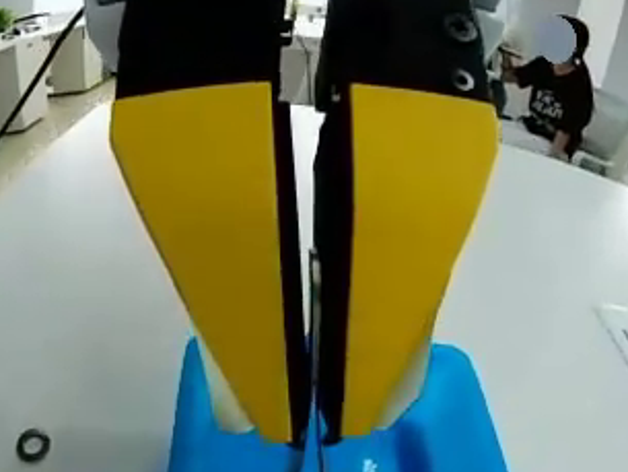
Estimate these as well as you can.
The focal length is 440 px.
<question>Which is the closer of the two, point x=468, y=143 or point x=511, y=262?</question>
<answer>point x=468, y=143</answer>
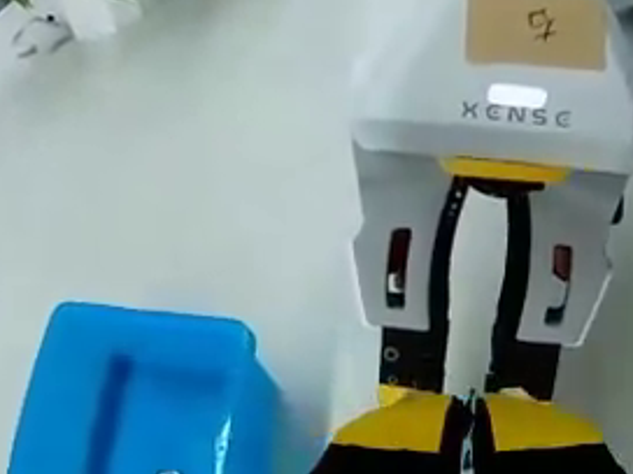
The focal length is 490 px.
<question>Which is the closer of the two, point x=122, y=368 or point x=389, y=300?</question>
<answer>point x=389, y=300</answer>
